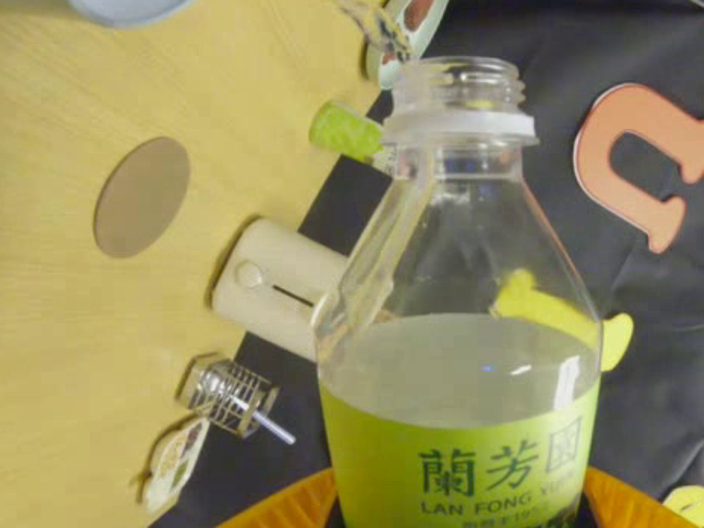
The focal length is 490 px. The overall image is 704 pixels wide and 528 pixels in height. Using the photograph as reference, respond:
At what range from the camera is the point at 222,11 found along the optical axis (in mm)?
353

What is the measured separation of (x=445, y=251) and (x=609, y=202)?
0.814m

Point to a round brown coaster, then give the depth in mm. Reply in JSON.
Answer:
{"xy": [141, 196], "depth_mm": 410}

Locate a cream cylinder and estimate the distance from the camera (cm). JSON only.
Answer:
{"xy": [275, 281], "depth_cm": 52.1}

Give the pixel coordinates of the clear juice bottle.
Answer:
(462, 354)

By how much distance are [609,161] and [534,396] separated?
83.7 cm

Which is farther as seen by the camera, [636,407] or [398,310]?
[636,407]

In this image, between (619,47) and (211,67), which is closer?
(211,67)

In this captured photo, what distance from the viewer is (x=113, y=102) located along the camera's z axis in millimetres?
309

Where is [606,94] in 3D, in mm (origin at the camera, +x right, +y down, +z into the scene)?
(443, -362, 751)

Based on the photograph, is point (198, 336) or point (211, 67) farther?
point (198, 336)

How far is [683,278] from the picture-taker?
0.765 m

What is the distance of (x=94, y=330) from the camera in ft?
1.406

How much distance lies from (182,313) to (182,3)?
1.656 ft

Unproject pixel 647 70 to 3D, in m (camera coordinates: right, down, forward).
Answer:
(0.536, -0.437, 0.738)

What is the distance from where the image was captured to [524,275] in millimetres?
85

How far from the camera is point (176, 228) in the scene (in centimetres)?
50.4

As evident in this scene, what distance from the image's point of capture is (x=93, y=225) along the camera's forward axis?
364 mm

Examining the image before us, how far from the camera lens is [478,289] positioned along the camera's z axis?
8.4cm

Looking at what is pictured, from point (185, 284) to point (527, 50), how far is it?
70.7cm
